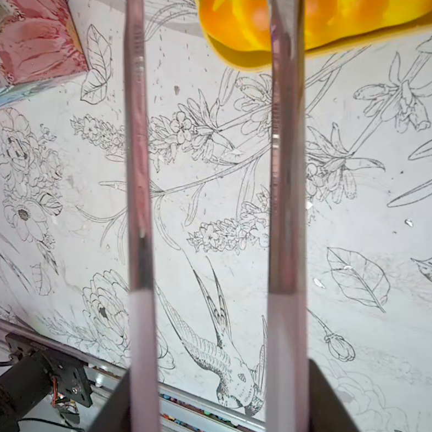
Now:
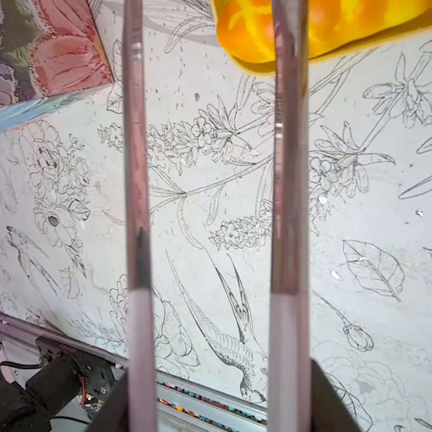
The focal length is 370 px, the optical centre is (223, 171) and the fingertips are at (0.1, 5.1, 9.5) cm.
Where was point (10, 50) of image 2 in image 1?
out of view
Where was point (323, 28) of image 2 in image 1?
[316, 21]
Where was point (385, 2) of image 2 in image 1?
out of view
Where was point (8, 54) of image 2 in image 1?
out of view
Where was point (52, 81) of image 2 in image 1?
[18, 68]
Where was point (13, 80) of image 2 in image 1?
out of view
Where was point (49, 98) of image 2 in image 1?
[15, 87]
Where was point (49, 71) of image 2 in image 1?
[15, 57]
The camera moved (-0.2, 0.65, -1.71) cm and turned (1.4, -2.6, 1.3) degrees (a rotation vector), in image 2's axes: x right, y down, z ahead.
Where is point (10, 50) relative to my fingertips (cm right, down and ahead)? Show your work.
In image 1: out of view, so can't triangulate
Depth by eye ≈ 26.8 cm
Right of the camera ≈ -15.4 cm
Down from the camera ≈ -8.2 cm
From the fingertips = (right, down, depth) − fingertips = (-15.4, -8.2, 26.8) − (0.1, 5.1, 9.5) = (-15.5, -13.3, 17.3) cm
Is that point where the fingertips would close? no
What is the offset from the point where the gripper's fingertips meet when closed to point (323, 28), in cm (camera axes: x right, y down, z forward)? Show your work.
In image 1: (316, 21)
Lens distortion: small
With the camera's turn undone = (316, 21) rotated by (-1.4, 2.6, -1.3) degrees = (330, 27)
Disparity in x = 330 − 323 = 7 px, too small to triangulate
Depth by eye ≈ 18.8 cm
Right of the camera ≈ 5.1 cm
Down from the camera ≈ -6.7 cm
From the fingertips = (right, down, depth) − fingertips = (5.1, -6.7, 18.8) − (0.1, 5.1, 9.5) = (5.0, -11.8, 9.3) cm
Is that point where the fingertips would close? no
